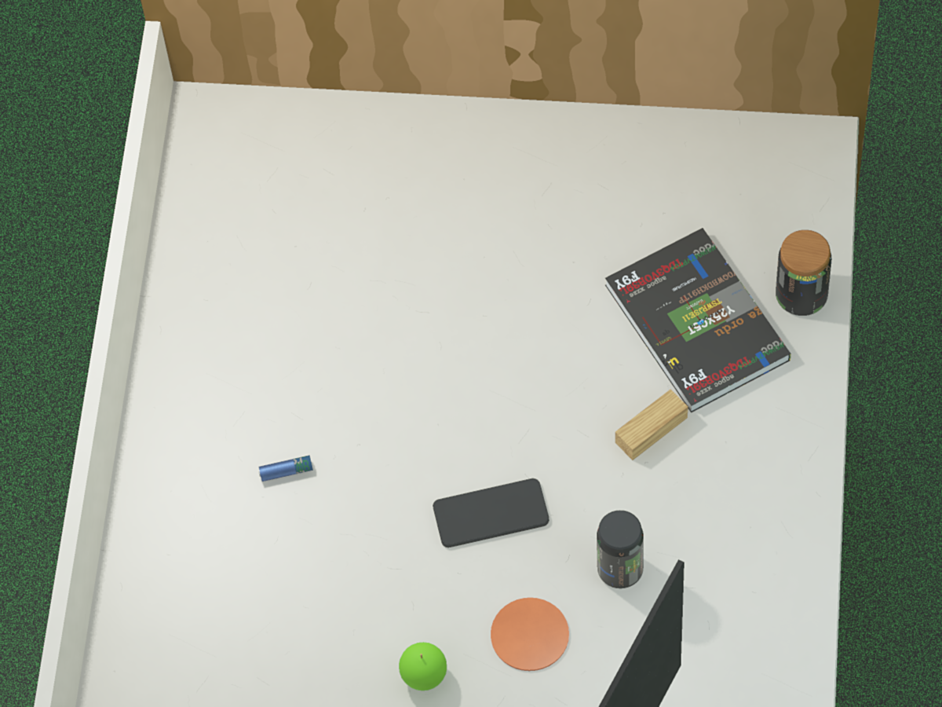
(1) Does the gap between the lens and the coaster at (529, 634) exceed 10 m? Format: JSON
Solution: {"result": false}
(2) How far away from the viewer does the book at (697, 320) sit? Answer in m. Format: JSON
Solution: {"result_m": 4.44}
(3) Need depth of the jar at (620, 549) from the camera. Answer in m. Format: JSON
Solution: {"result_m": 4.17}
